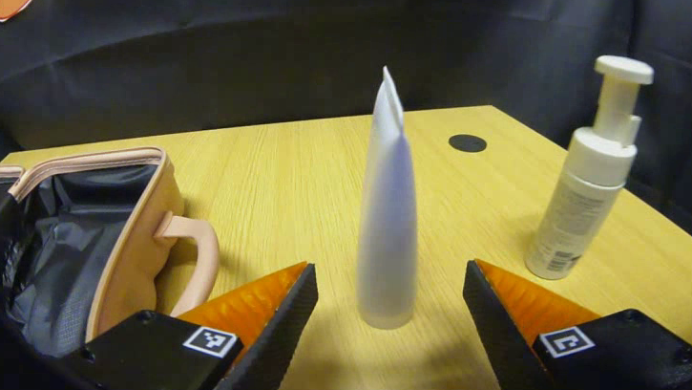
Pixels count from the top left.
Between the spot at pixel <542, 318> and the spot at pixel <286, 258>, which is nearer the lens?
A) the spot at pixel <286, 258>
B) the spot at pixel <542, 318>
B) the spot at pixel <542, 318>

What's the distance from my viewpoint to the spot at pixel <487, 313>?
A) 0.11 m
B) 0.18 m
A) 0.11 m

Tell me the distance between the camera and the spot at pixel <437, 43>.
A) 0.22 m
B) 0.38 m
B) 0.38 m

The spot at pixel <591, 56> closer than the spot at pixel <244, 210>?
A) No
B) Yes
A) No

Taking 0.8 m as the threshold, is the spot at pixel <301, 96> beyond it from the camera?
A) Yes
B) No
B) No

How far would I have to move to get from the spot at pixel <286, 258> to the spot at pixel <244, 210> in a straight line?
A) 0.12 m
B) 0.08 m
C) 0.06 m
B) 0.08 m

